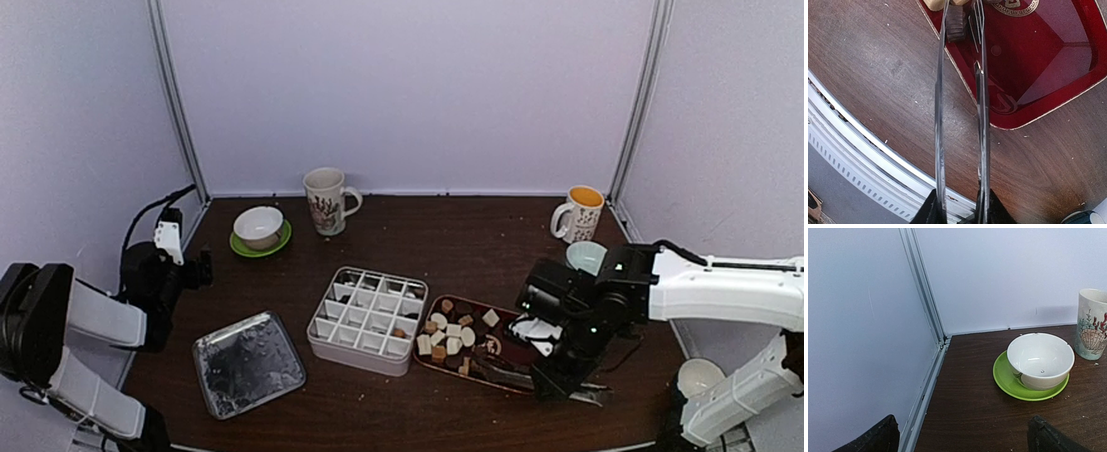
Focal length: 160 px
Question: The surface at (884, 112) is how far from the camera?
A: 29.6 inches
B: 14.0 inches
C: 6.6 inches
Answer: C

Question: Depth-wise, the red tray seen at (1032, 60) or the surface at (1069, 187): which comes first?
A: the surface at (1069, 187)
B: the red tray seen at (1032, 60)
Answer: B

Question: How far does the camera sit from the surface at (942, 215)?
A: 5.6 inches
B: 7.9 inches
C: 4.0 inches
D: 2.9 inches
Answer: D

Question: Which is the closer of the two, the surface at (961, 45) or the surface at (851, 192)?
A: the surface at (961, 45)
B: the surface at (851, 192)
Answer: A

Question: How much distance lies between the red tray seen at (1032, 60) and the surface at (1027, 176), point to point?
A: 5.8 inches
B: 2.9 inches
C: 1.4 inches
Answer: A

Question: Distance between the surface at (942, 215) and the surface at (851, 192) please
A: 4.2 inches
B: 10.2 inches
C: 6.6 inches
D: 15.8 inches
Answer: B

Question: The surface at (1027, 176) is how far from the camera?
A: 7.3 inches
B: 16.1 inches
C: 3.3 inches
Answer: A

Question: the camera and the surface at (831, 102) less than 10 inches apart?
A: No
B: Yes
Answer: B

